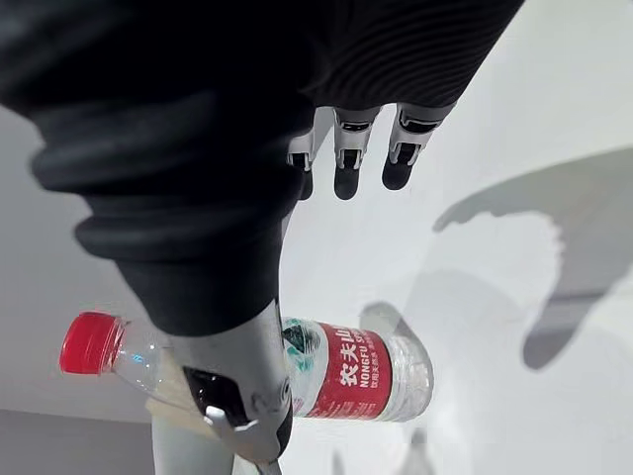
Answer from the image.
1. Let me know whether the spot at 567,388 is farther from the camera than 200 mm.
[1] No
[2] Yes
1
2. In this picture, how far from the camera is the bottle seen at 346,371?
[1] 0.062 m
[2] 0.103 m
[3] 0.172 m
3
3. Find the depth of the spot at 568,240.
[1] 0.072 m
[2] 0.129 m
2
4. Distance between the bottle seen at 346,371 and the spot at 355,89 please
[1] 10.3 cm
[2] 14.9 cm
2
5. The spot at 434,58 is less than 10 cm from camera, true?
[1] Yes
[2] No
1
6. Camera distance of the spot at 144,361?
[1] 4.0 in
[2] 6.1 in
2
